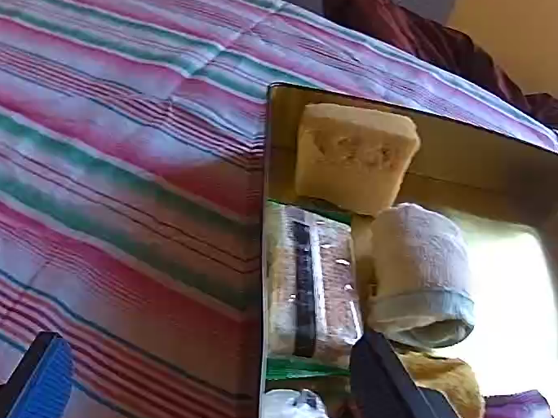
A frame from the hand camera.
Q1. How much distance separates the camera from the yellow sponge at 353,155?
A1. 282 millimetres

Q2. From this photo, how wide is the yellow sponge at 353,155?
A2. 67 millimetres

